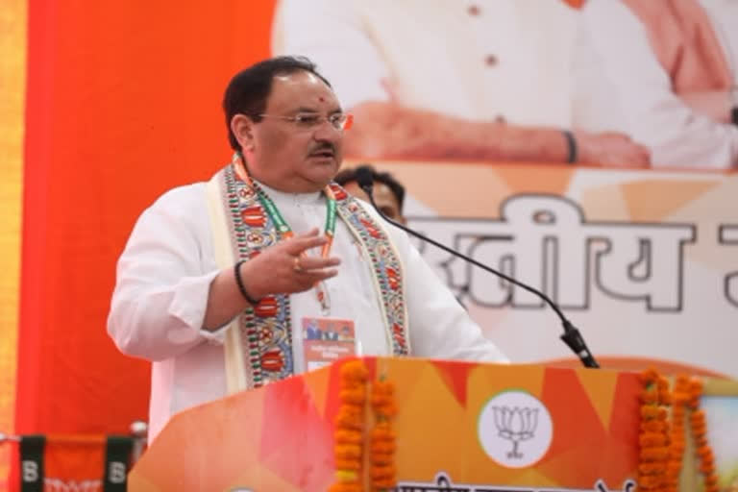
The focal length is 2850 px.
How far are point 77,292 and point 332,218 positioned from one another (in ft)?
6.08

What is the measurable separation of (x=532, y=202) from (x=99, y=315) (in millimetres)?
3052

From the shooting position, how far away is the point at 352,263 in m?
6.16

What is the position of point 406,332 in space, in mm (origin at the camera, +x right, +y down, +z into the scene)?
(82, 185, 6113)

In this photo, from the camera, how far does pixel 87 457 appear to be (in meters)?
8.32

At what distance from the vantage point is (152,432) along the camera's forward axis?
5.84 meters

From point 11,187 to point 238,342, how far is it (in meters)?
2.94

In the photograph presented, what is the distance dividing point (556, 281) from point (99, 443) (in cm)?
281

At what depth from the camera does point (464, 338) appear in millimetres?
6285

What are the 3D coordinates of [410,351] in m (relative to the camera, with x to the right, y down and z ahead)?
(0.09, 0.23, 6.24)

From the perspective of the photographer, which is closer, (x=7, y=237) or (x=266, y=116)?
(x=266, y=116)

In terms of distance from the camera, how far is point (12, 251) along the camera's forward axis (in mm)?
8500

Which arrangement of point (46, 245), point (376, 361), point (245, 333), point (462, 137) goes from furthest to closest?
1. point (462, 137)
2. point (46, 245)
3. point (245, 333)
4. point (376, 361)

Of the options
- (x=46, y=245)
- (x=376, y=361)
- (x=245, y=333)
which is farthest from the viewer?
(x=46, y=245)

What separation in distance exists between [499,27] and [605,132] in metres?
0.57

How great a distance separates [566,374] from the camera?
4.63 metres

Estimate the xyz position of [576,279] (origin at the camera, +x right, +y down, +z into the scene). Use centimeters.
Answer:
(77, 12, 1062)

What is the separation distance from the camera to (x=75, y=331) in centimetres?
789

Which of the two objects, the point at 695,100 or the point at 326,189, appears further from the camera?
the point at 695,100

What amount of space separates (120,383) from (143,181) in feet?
2.14

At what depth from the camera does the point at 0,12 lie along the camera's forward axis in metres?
8.57

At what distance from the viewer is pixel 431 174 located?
10.6 m

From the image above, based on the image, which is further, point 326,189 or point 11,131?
point 11,131
